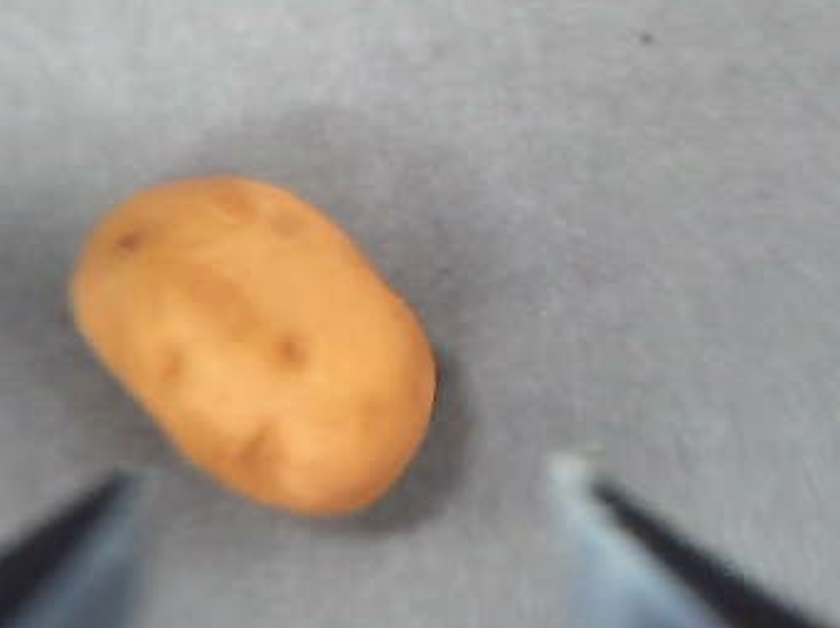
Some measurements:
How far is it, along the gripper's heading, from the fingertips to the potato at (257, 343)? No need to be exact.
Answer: around 9 cm
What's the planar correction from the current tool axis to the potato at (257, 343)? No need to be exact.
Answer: left by 2 cm / down by 2 cm
